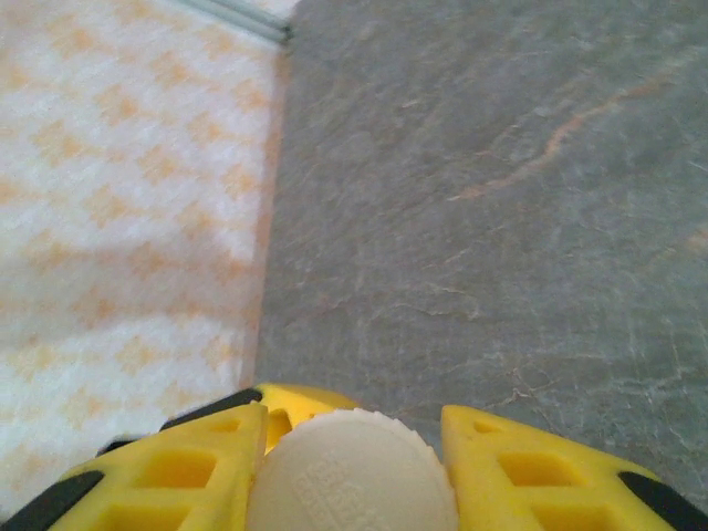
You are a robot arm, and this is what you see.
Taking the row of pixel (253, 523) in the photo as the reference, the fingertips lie above it.
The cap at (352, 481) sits 7.1 centimetres from the camera.
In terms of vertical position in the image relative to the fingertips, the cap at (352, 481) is further down.
